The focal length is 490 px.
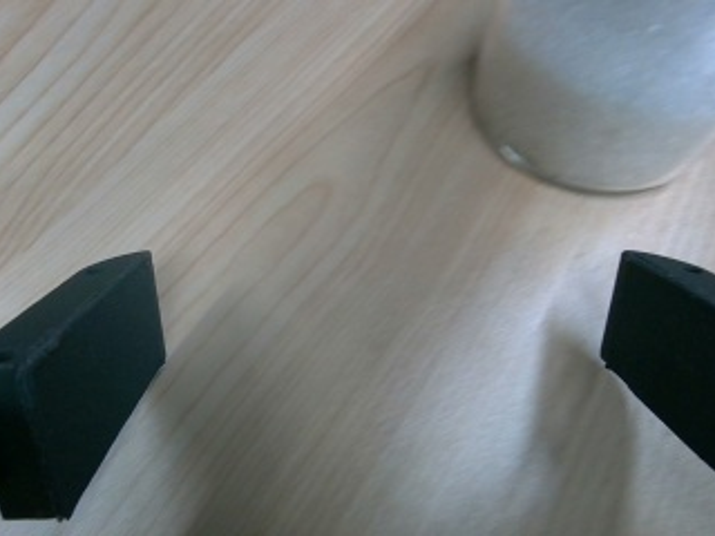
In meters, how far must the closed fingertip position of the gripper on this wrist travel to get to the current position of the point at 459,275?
0.022

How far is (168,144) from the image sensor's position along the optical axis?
141 millimetres

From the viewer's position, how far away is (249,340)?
0.115 meters

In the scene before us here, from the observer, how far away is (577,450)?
0.341ft

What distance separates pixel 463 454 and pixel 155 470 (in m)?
0.066

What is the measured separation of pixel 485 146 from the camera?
0.142 m

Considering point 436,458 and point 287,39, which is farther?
point 287,39

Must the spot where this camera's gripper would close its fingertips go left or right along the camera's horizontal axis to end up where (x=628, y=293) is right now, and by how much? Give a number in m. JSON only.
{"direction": "right", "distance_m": 0.042}

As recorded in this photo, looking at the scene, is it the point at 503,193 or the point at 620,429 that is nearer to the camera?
the point at 620,429

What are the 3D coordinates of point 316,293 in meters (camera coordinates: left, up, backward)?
(0.010, -0.006, -0.121)

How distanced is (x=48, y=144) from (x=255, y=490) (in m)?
0.115

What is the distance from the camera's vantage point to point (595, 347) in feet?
0.376

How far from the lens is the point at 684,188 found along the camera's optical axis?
135 millimetres

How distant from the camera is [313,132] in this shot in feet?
0.469

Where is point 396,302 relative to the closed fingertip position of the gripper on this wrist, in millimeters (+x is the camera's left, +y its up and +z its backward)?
(-3, -6, -8)

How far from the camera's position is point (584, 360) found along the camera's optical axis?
113 millimetres

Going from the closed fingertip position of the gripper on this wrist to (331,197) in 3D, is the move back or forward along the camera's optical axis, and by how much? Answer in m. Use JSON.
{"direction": "forward", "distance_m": 0.021}

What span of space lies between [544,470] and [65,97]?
16.7cm

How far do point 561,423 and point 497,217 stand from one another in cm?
5.4

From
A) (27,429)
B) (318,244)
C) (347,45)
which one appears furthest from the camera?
(347,45)

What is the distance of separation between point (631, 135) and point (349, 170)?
0.229ft

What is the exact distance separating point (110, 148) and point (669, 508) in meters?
0.164

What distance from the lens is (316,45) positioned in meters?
0.159

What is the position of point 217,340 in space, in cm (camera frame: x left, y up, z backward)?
(3.3, -1.7, -11.5)

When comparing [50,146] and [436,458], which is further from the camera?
[50,146]

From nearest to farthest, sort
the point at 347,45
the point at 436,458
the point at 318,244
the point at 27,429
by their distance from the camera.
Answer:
the point at 27,429 < the point at 436,458 < the point at 318,244 < the point at 347,45

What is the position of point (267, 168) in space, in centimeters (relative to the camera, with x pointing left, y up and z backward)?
(2.6, 2.8, -13.7)
